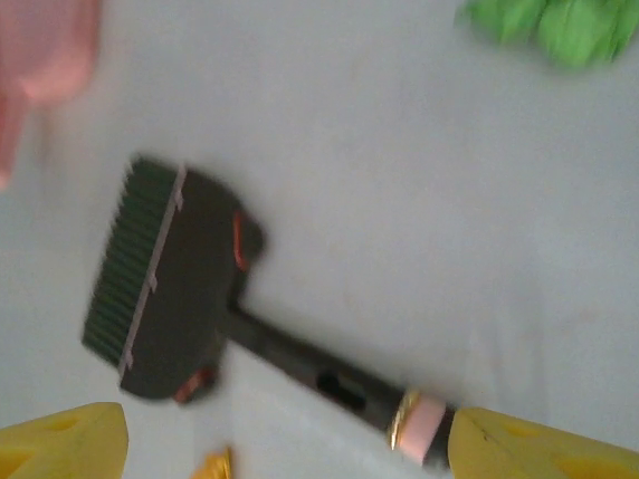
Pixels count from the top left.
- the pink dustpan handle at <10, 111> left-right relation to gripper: left
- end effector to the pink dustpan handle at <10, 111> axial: 28.7 cm
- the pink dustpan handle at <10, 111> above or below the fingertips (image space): above
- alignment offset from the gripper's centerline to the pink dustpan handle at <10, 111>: left: 21.7 cm and up: 2.9 cm
